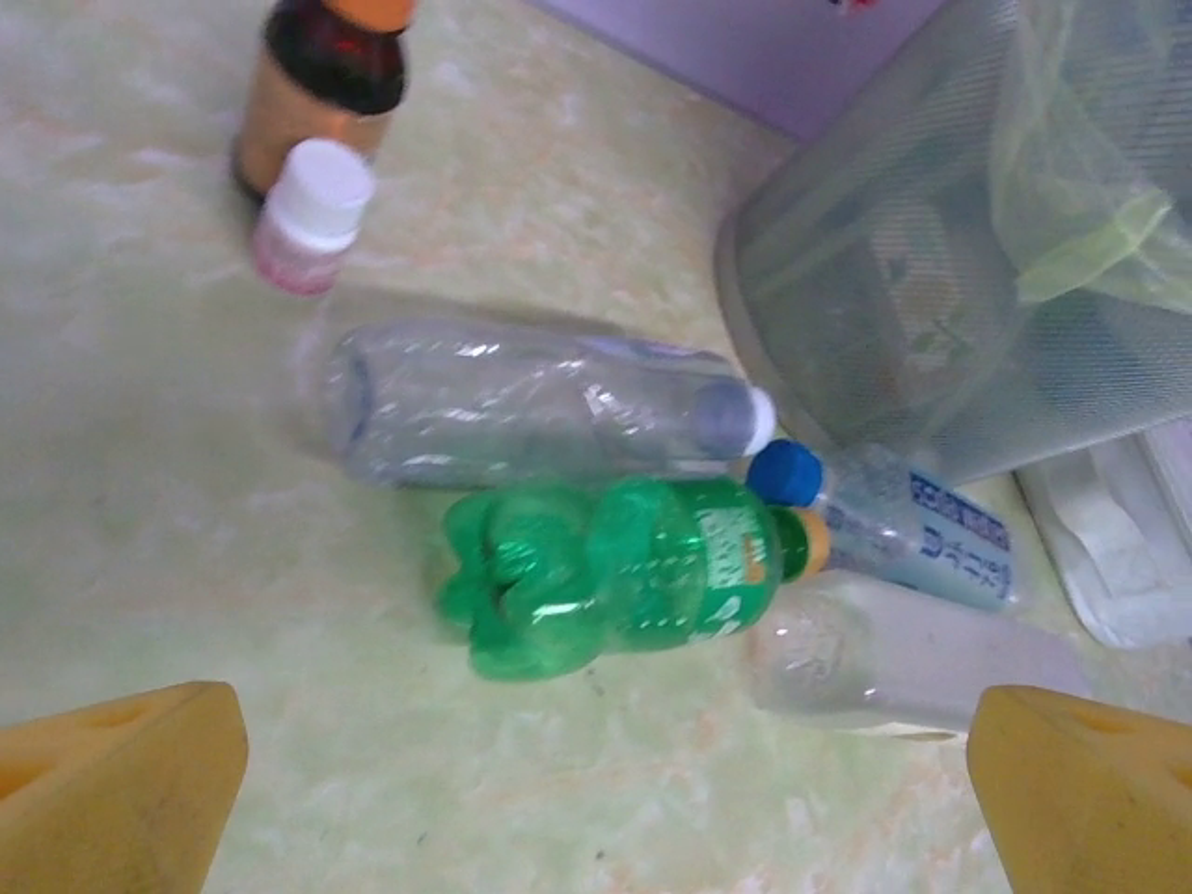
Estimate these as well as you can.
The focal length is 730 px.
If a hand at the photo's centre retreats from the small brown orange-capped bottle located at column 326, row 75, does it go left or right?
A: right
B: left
A

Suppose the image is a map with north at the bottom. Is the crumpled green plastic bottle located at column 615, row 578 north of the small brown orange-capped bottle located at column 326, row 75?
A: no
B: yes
B

